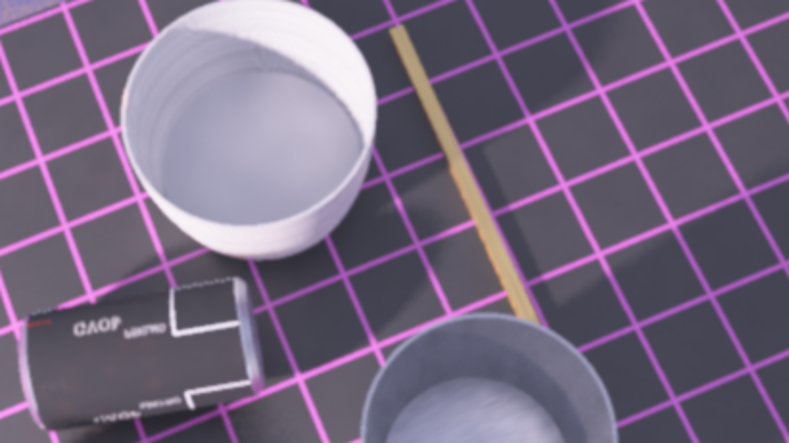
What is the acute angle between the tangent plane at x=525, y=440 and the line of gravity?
Approximately 90°
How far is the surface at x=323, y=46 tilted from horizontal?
Approximately 85°
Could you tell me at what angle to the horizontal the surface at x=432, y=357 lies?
Approximately 85°
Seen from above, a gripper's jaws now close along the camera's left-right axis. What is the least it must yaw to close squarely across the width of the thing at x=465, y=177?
Approximately 23°
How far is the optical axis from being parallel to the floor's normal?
Approximately 21°
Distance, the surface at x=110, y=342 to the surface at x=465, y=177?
Approximately 9 inches
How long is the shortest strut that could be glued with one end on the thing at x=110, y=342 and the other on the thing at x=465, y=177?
Approximately 5 inches
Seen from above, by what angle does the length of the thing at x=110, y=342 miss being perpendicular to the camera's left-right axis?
Approximately 79°
